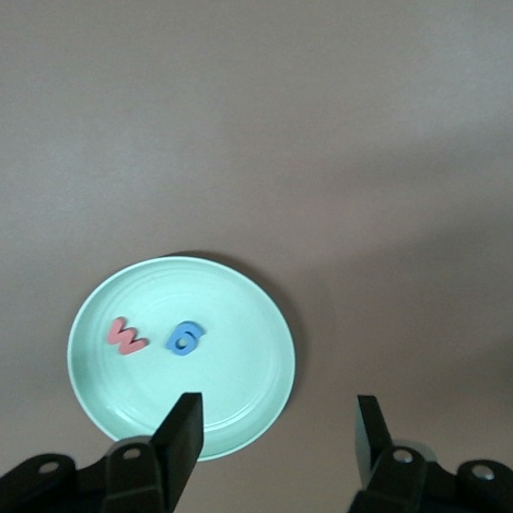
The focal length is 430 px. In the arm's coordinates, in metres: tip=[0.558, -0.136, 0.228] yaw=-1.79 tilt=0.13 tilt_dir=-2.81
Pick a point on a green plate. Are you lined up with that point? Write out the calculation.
Green plate: pixel (232, 311)
Where the gripper would land: (276, 284)
Offset right in the picture ≈ -0.041 m
Offset up in the picture ≈ -0.023 m
Picture right, in the arm's axes = (cos(yaw), sin(yaw)) = (cos(-1.79), sin(-1.79)) = (-0.217, -0.976)
Picture up, in the arm's axes = (-sin(yaw), cos(yaw)) = (0.976, -0.217)
Move = offset right × picture right + offset up × picture up = -0.041 × (-0.217, -0.976) + (-0.023) × (0.976, -0.217) = (-0.014, 0.045) m
Target = tip + move = (0.558, -0.136) + (-0.014, 0.045) = (0.544, -0.091) m
Length of the move = √((-0.014)² + 0.045²) = 0.047 m
Lined up (within 0.02 m)? 0.047 ≥ 0.02, so no
